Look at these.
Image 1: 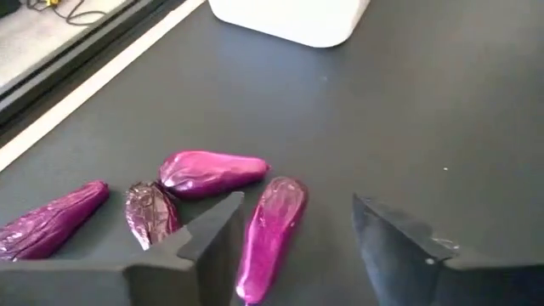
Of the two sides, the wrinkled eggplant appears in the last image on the left.
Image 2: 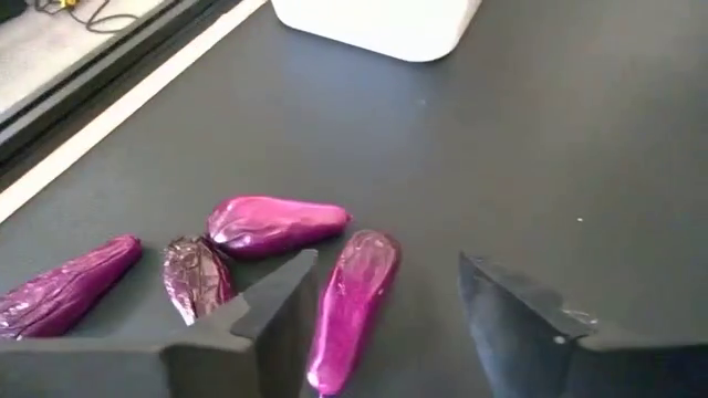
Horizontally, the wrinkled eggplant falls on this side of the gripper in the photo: left
